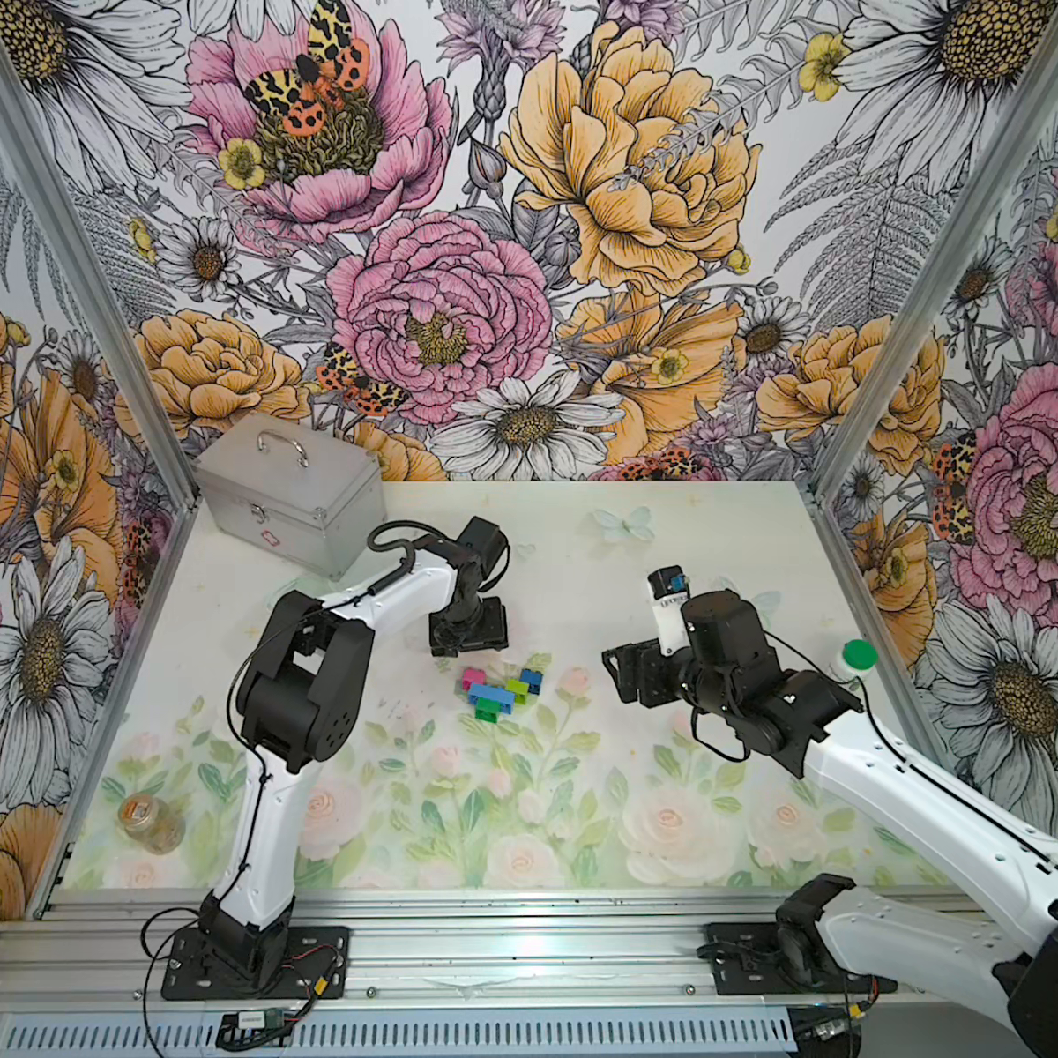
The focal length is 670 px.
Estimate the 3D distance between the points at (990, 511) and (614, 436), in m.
0.554
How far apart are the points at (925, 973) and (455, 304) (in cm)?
93.0
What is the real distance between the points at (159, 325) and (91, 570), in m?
0.382
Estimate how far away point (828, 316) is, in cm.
101.9
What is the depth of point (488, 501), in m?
1.228
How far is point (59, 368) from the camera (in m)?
0.905
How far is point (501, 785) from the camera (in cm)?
89.2
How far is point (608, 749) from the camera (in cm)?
92.2
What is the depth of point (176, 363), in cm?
106.8
